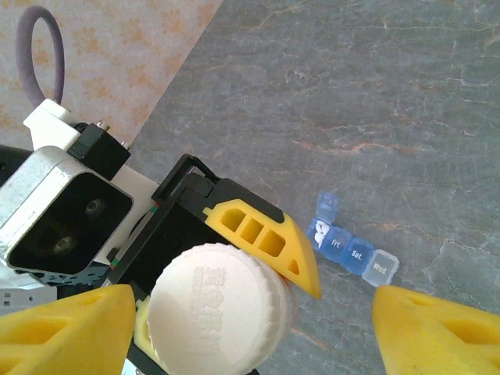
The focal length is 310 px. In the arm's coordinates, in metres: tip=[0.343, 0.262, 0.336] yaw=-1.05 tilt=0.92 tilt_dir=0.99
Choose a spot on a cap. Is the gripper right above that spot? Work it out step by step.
Cap: pixel (220, 308)
Where the gripper would land: (260, 299)
Offset right in the image ≈ -0.012 m
Offset up in the image ≈ -0.002 m
Image right, in the arm's axes = (cos(yaw), sin(yaw)) = (cos(-1.05), sin(-1.05)) = (0.498, -0.867)
Image up, in the arm's axes = (-sin(yaw), cos(yaw)) = (0.867, 0.498)
Move = offset right * image right + offset up * image up = -0.012 * (0.498, -0.867) + (-0.002) * (0.867, 0.498) = (-0.008, 0.009) m
Target = tip + move = (0.343, 0.262) + (-0.008, 0.009) = (0.335, 0.271) m
Length of the move = sqrt((-0.008)^2 + 0.009^2) = 0.012 m
Lined up (within 0.02 m)? 0.012 < 0.02, so yes
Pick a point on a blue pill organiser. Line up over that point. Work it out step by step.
Blue pill organiser: pixel (351, 248)
Where the gripper would land: (260, 299)
Offset right in the image ≈ -0.038 m (measured parallel to the ground, though from here the point appears right of the landing spot)
Offset up in the image ≈ 0.052 m
Image right, in the arm's axes = (cos(yaw), sin(yaw)) = (cos(-1.05), sin(-1.05)) = (0.498, -0.867)
Image up, in the arm's axes = (-sin(yaw), cos(yaw)) = (0.867, 0.498)
Move = offset right * image right + offset up * image up = -0.038 * (0.498, -0.867) + 0.052 * (0.867, 0.498) = (0.026, 0.059) m
Target = tip + move = (0.343, 0.262) + (0.026, 0.059) = (0.369, 0.321) m
Length of the move = sqrt(0.026^2 + 0.059^2) = 0.064 m
Lined up before the move (within 0.02 m)? 0.064 >= 0.02, so no
